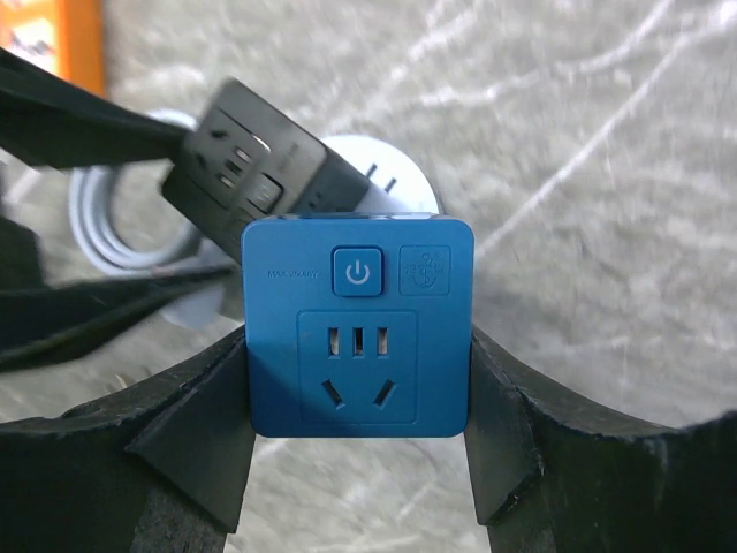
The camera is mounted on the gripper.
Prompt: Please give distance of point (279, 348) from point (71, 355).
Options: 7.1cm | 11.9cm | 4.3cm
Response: 11.9cm

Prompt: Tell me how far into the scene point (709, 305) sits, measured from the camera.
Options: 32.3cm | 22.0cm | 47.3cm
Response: 22.0cm

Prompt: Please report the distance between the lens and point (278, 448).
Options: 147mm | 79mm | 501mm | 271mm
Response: 271mm

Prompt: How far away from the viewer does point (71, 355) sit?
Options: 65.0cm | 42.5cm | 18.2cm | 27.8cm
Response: 18.2cm

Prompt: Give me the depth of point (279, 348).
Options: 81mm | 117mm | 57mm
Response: 117mm

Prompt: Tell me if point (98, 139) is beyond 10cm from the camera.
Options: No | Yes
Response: Yes

